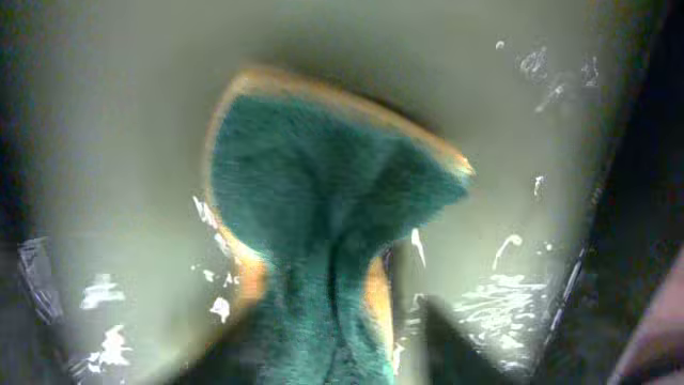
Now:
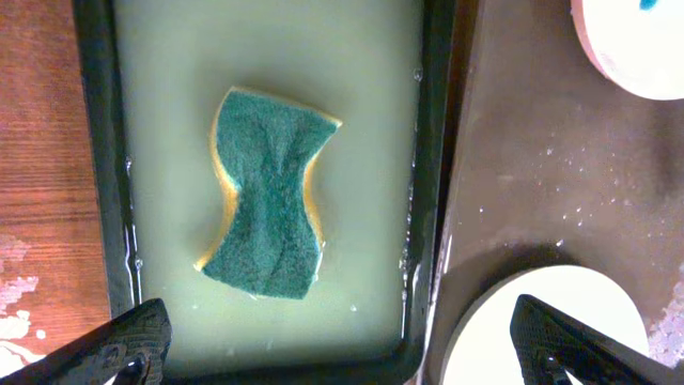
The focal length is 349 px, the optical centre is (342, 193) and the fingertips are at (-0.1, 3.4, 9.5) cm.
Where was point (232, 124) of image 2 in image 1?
[243, 156]
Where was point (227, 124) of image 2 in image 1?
[232, 155]
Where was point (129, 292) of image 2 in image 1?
out of view
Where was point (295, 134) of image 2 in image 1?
[373, 183]
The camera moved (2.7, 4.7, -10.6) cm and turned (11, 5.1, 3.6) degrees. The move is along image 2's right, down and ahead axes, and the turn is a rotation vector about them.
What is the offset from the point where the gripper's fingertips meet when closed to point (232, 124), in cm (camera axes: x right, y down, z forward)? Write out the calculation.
Same point in image 1: (243, 156)
Lens distortion: small
Corrected for the turn = (243, 156) rotated by (-11, -5.1, -3.6) degrees = (208, 231)
Disparity in y = 231 - 124 = 107 px
Pixels from centre = 231 - 193 = 38 px
Depth = (focal length * move down - pixels from centre * move ahead) / disparity = (349 * 4.7 - 38 * (-10.6)) / 107 = (1640.3 - (-402.8)) / 107 = 2043.1 / 107 = 19.1 cm
Right of the camera = (x - centre x) * depth / focal length = (232 - 342) * 19.1 / 349 = -6.0 cm
Down from the camera = (y - centre y) * depth / focal length = (124 - 193) * 19.1 / 349 = -3.8 cm
Offset = (right, down, depth) - fingertips = (-6.0, -3.8, 19.1) - (-0.1, 3.4, 9.5) = (-5.9, -7.2, 9.6) cm
Would closing now pinch that exact spot? no
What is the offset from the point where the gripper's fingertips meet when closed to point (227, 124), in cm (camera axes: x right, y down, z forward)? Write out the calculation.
Same point in image 1: (232, 155)
Lens distortion: small
Corrected for the turn = (232, 155) rotated by (-11, -5.1, -3.6) degrees = (197, 230)
Disparity in y = 230 - 124 = 106 px
Pixels from centre = 230 - 193 = 37 px
Depth = (focal length * move down - pixels from centre * move ahead) / disparity = (349 * 4.7 - 37 * (-10.6)) / 106 = (1640.3 - (-392.2)) / 106 = 2032.5 / 106 = 19.2 cm
Right of the camera = (x - centre x) * depth / focal length = (227 - 342) * 19.2 / 349 = -6.3 cm
Down from the camera = (y - centre y) * depth / focal length = (124 - 193) * 19.2 / 349 = -3.8 cm
Offset = (right, down, depth) - fingertips = (-6.3, -3.8, 19.2) - (-0.1, 3.4, 9.5) = (-6.2, -7.2, 9.7) cm
Would closing now pinch that exact spot? no
